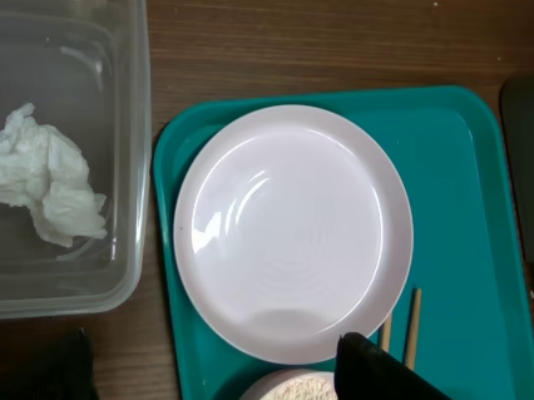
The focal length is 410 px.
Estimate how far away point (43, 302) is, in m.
0.18
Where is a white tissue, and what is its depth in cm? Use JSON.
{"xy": [26, 171], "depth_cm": 23.5}
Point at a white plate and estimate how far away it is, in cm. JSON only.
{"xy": [293, 226], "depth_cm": 31.0}
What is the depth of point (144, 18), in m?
0.20
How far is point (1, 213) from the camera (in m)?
0.27
